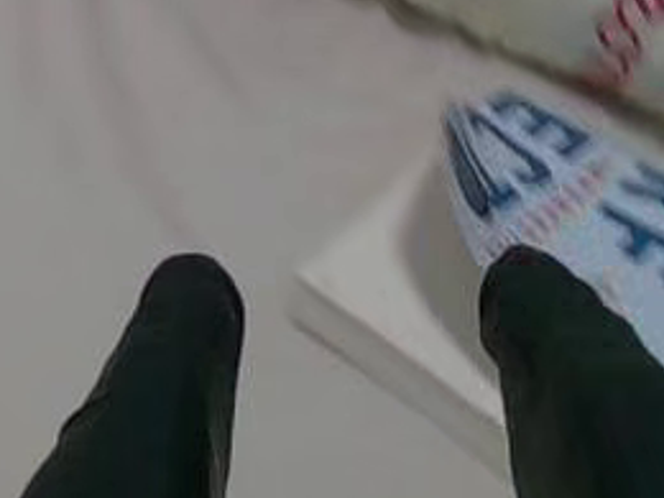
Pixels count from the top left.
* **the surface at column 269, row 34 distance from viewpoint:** 46.1 cm
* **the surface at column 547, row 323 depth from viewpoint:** 9.1 cm
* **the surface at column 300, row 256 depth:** 37.9 cm
